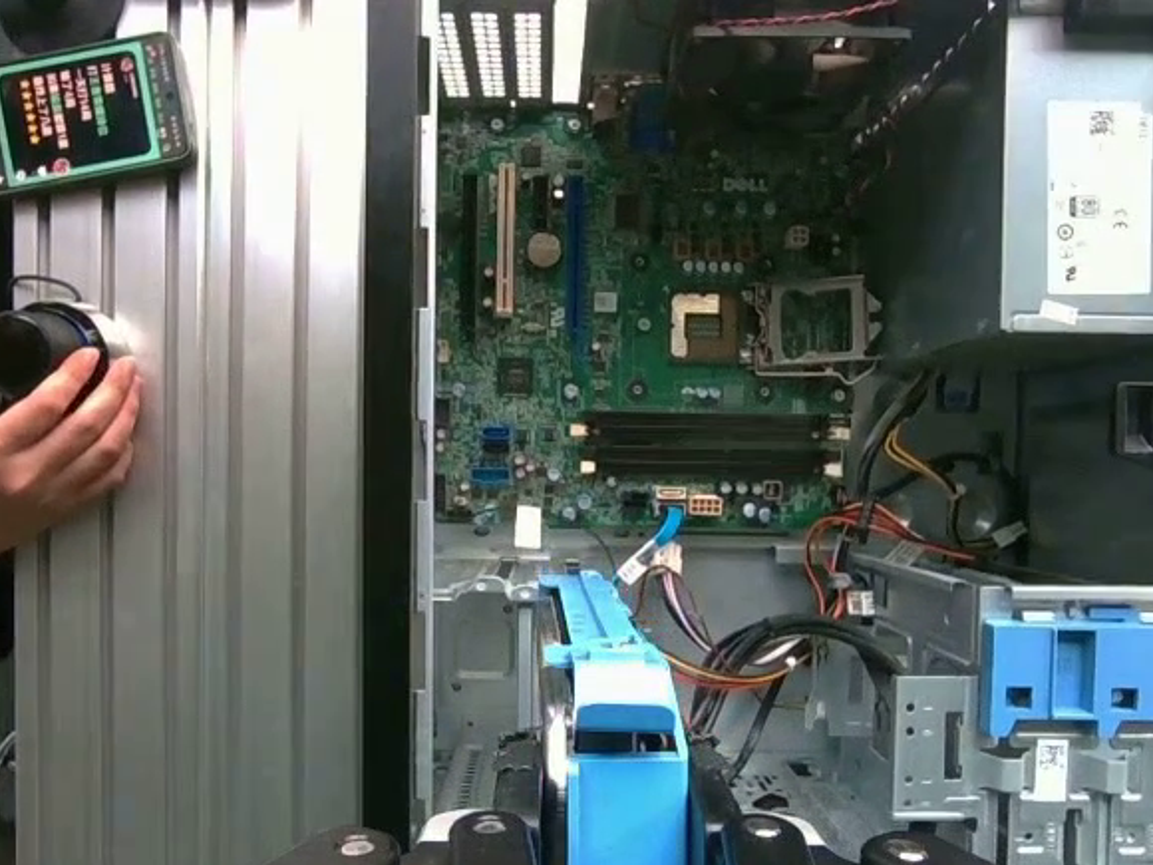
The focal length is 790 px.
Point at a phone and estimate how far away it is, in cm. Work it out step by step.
Pixel: (100, 110)
Edges: (42, 56), (65, 185)
Size in pixels = √((65 - 42)² + (185 - 56)²) = 131 px
True size ≈ 7.7 cm
Depth = focal length · true size / size in pixels = 790 · 7.7 / 131 = 46.4 cm
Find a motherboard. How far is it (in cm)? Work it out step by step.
Pixel: (657, 307)
Edges: (653, 522), (657, 130)
Size in pixels = √((657 - 653)² + (522 - 130)²) = 392 px
True size ≈ 22.7 cm
Depth = focal length · true size / size in pixels = 790 · 22.7 / 392 = 45.7 cm
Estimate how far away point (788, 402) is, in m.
0.463
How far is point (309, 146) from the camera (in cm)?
47.2
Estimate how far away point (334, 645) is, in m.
0.482
